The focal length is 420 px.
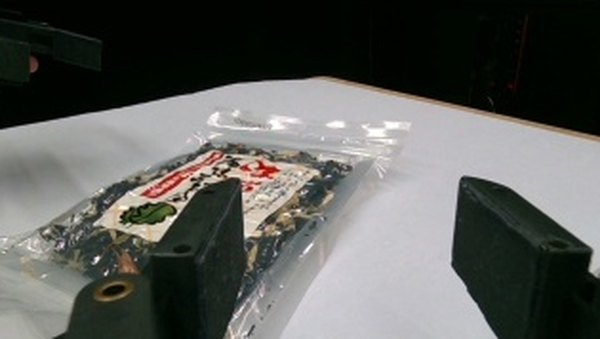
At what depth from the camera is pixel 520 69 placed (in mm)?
1829

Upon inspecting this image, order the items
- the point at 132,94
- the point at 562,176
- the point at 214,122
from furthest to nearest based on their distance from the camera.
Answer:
the point at 132,94 → the point at 214,122 → the point at 562,176

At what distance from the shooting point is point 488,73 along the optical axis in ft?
5.76

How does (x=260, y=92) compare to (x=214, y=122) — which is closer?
(x=214, y=122)

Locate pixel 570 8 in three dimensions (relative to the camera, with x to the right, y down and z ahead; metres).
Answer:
(0.623, -0.371, 0.932)

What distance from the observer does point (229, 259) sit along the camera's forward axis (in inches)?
3.49

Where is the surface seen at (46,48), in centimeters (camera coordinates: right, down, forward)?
(-19.7, -9.4, 33.1)

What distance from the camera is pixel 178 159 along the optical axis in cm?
34.8

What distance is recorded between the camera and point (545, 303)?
69mm

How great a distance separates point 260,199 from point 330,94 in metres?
0.33

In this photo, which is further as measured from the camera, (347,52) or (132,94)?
(347,52)

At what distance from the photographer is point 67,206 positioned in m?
0.30

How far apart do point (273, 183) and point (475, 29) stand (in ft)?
4.66

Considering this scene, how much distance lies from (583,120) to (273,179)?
62.71 inches

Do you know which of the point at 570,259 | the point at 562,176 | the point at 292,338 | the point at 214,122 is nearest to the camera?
the point at 570,259

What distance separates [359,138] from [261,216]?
0.15 m

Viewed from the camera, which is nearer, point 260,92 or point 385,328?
point 385,328

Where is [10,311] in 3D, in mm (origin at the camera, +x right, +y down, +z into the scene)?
(-142, 70, 206)

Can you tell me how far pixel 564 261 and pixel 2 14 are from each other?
1.344ft

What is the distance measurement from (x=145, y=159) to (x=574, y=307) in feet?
1.19

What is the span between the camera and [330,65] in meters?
1.48

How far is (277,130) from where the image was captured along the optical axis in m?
0.40

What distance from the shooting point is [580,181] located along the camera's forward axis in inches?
11.97
